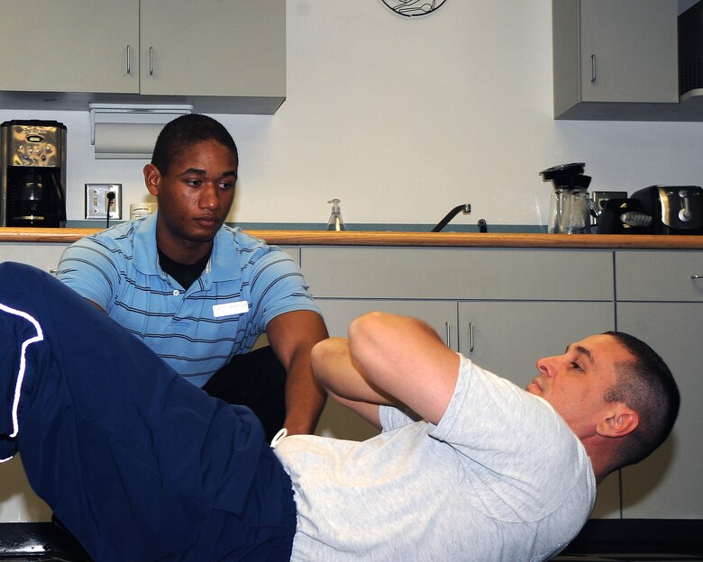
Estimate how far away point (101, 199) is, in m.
3.652
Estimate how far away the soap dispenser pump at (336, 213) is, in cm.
368.4
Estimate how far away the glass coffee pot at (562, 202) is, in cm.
367.0
